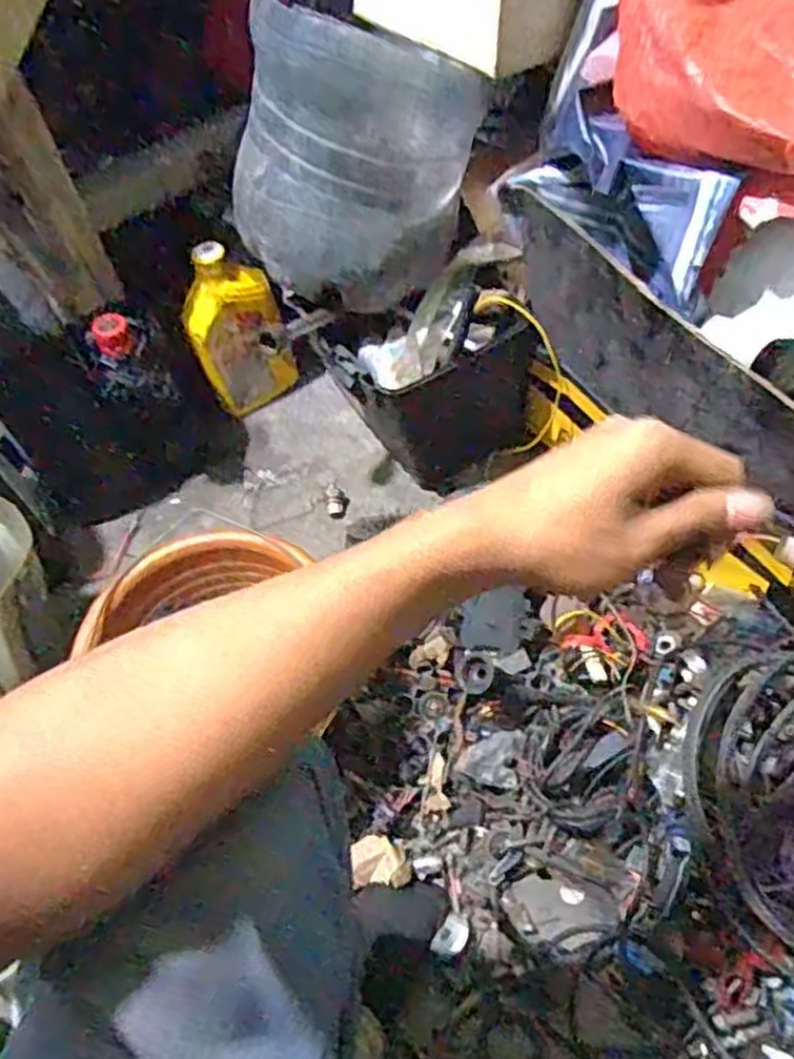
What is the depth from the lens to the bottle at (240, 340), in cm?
100.4
